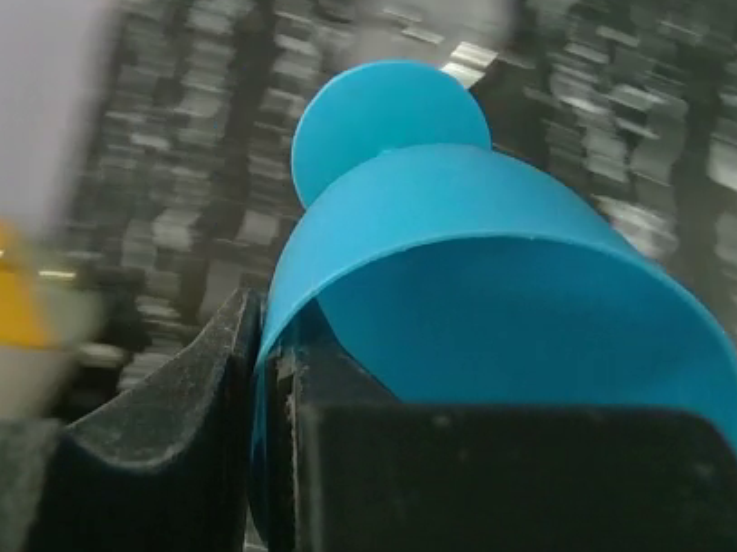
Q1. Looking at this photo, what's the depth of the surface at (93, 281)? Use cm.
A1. About 73.2cm

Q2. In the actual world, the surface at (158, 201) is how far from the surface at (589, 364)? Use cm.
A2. About 60.3cm

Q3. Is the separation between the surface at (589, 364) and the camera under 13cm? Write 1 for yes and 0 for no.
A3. 0

